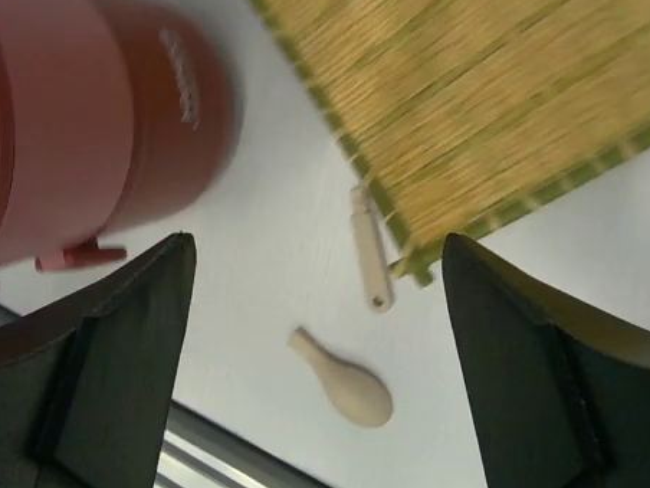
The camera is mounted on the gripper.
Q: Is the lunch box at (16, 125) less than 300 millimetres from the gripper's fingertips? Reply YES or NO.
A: YES
